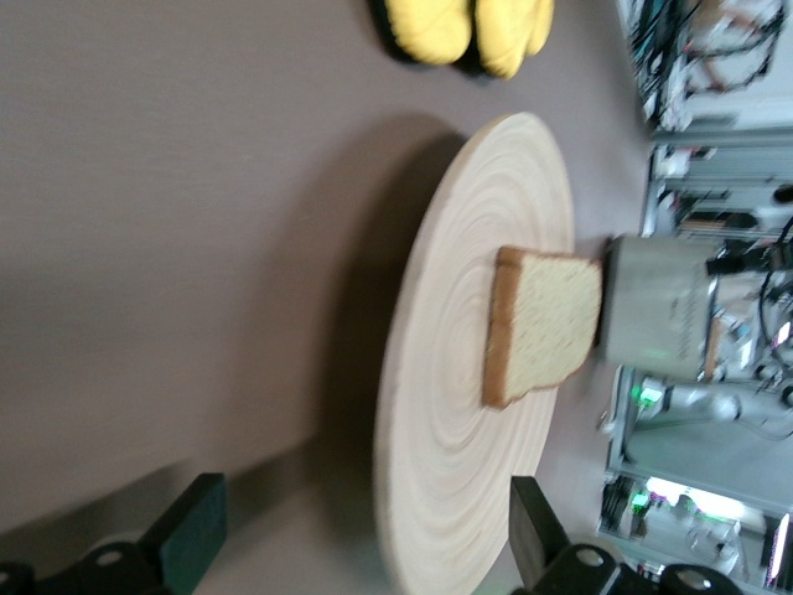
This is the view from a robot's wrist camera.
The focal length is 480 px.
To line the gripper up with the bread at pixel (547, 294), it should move 0.108 m right and 0.054 m up.
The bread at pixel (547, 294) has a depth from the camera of 0.322 m.
